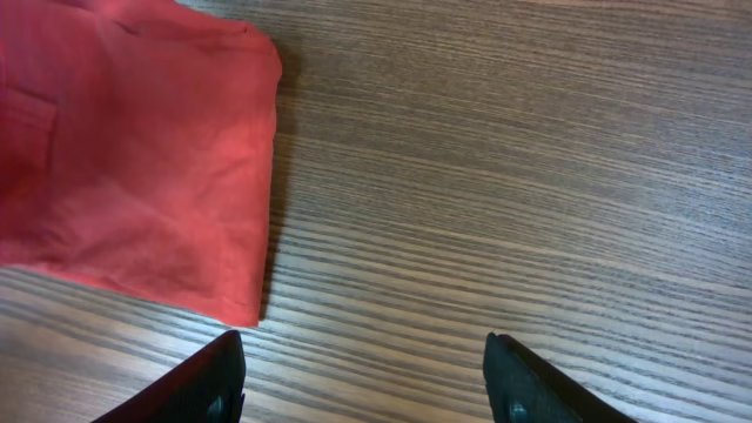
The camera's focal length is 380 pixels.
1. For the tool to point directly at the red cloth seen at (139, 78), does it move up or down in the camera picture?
Up, as the camera sees it.
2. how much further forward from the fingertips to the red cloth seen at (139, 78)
Roughly 14.5 centimetres ahead of the tips.
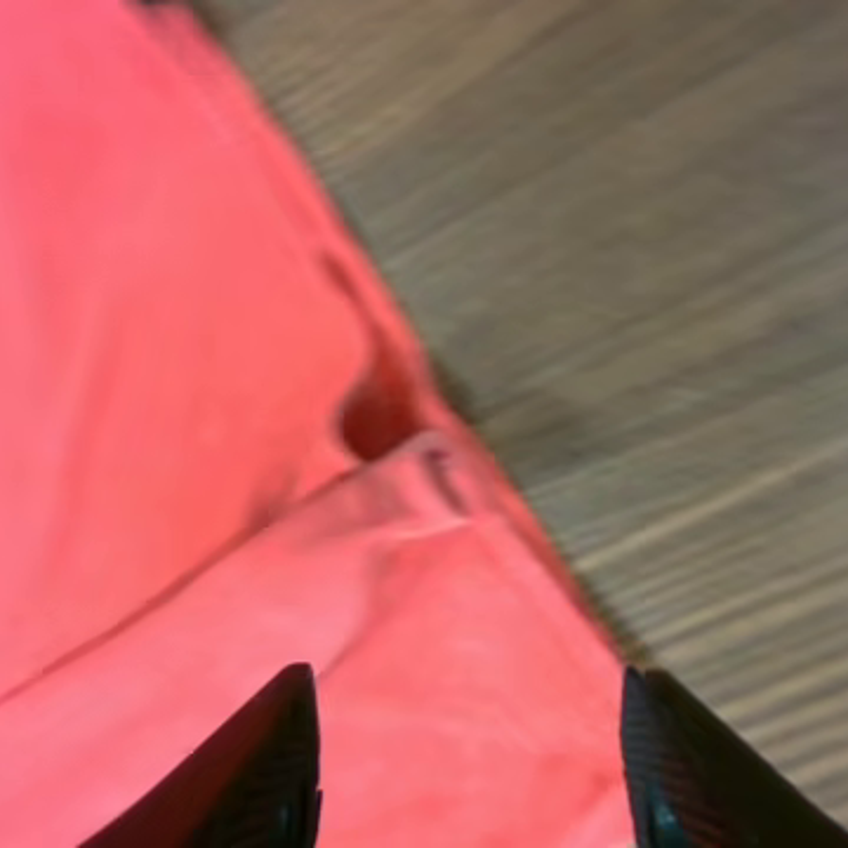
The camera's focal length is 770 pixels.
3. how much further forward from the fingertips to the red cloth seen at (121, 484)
Roughly 12.8 centimetres ahead of the tips.
